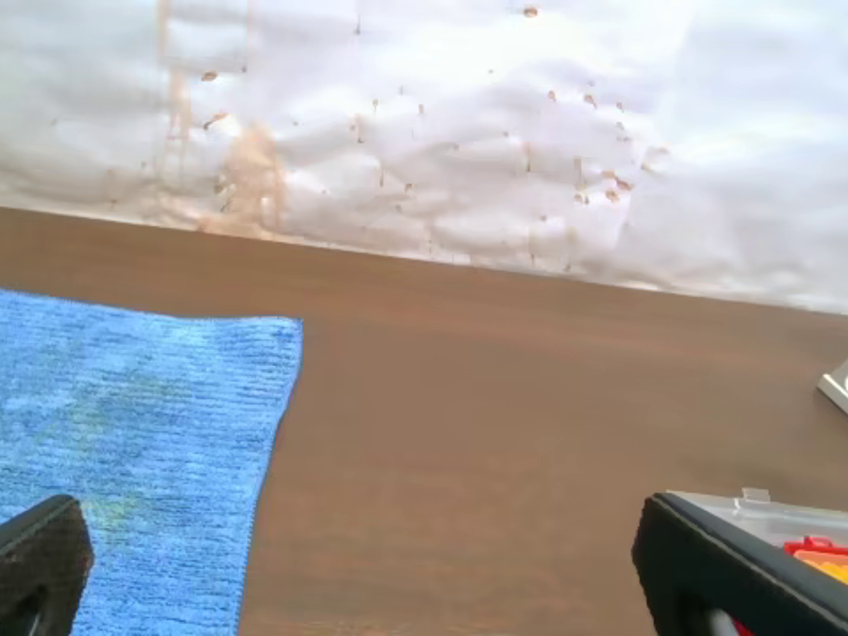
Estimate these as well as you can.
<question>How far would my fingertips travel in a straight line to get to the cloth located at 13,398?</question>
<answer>approximately 33.8 cm</answer>
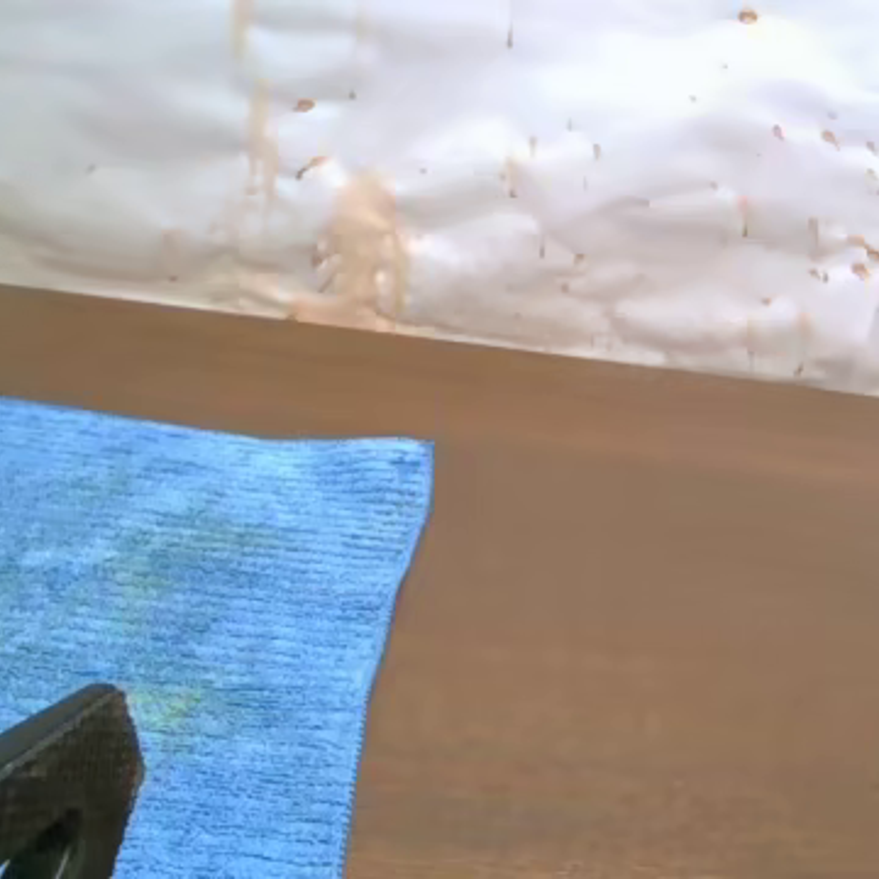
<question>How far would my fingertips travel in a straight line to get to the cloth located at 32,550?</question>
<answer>approximately 33.8 cm</answer>
